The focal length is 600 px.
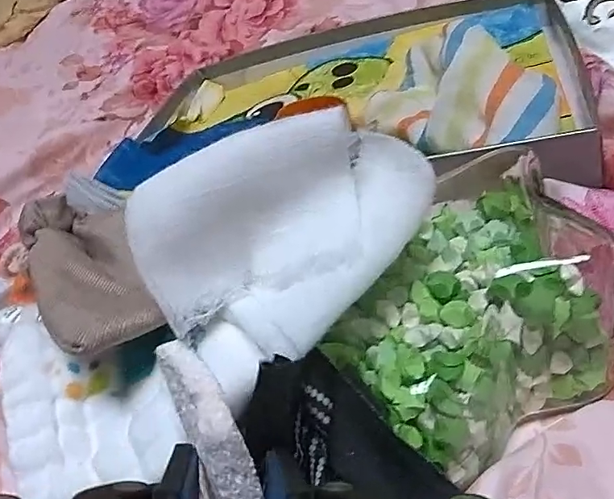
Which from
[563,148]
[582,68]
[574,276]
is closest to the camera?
[574,276]

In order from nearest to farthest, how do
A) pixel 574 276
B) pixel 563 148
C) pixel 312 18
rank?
1. pixel 574 276
2. pixel 563 148
3. pixel 312 18

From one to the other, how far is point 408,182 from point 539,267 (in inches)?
2.23

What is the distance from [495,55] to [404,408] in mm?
251

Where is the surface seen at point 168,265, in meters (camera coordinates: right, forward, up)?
(-0.047, 0.201, -0.005)

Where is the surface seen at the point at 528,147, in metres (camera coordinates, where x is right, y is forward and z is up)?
(0.110, 0.281, 0.052)

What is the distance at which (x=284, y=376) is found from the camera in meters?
0.167

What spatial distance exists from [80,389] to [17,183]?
1.192ft

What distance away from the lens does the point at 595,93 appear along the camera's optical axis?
1.090 ft

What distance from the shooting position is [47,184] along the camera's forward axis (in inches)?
20.82

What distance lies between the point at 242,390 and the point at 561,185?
19.3 cm

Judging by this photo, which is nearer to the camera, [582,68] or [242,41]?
[582,68]

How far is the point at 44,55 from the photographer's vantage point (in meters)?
0.744

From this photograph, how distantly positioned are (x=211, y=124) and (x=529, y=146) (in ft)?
1.089

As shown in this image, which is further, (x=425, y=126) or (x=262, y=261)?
(x=425, y=126)

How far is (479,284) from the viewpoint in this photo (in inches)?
8.50

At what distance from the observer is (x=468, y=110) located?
33.8 centimetres

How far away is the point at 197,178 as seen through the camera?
0.199 m

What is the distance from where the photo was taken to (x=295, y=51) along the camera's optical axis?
55.3 cm

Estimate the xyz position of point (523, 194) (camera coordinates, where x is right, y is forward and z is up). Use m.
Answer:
(0.091, 0.238, 0.024)

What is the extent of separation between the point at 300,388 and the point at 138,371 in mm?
92

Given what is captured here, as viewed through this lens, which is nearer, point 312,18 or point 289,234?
point 289,234

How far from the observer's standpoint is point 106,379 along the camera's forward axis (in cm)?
22.8
